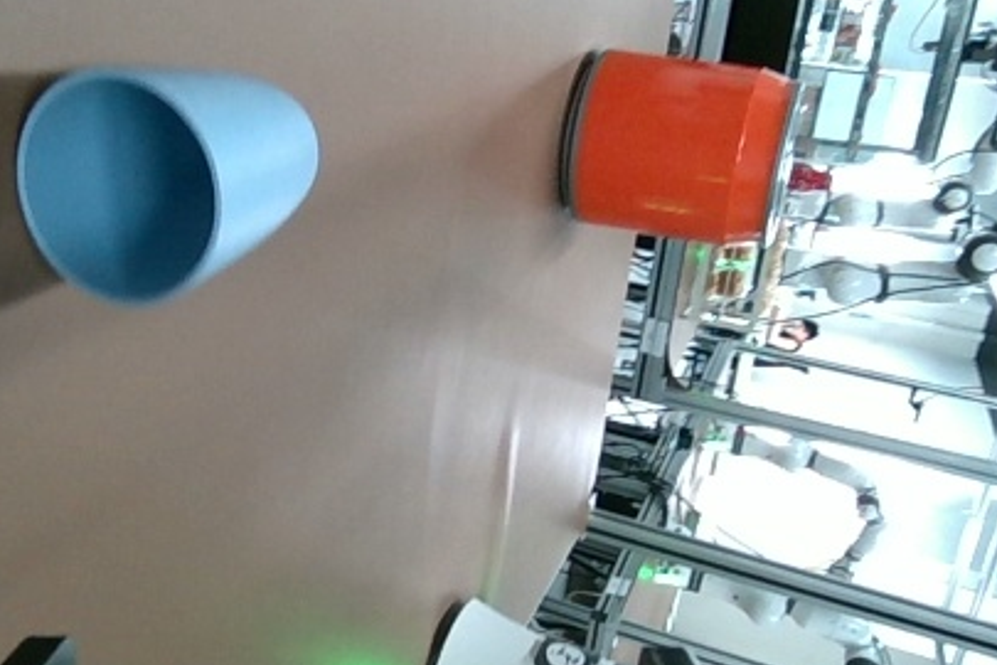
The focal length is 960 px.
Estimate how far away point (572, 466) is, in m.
1.369
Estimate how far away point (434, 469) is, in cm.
79.9
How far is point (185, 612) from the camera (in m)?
0.483
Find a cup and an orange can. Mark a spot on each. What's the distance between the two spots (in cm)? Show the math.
Cup: at (156, 173), depth ≈ 36.0 cm
Orange can: at (670, 153), depth ≈ 89.8 cm
Offset in the image plane ≈ 35.5 cm
Depth offset = 89.8 − 36.0 = 53.8 cm
Total distance = √(offset in the image plane² + depth offset²) = √(35.5² + 53.8²) = 64.5 cm
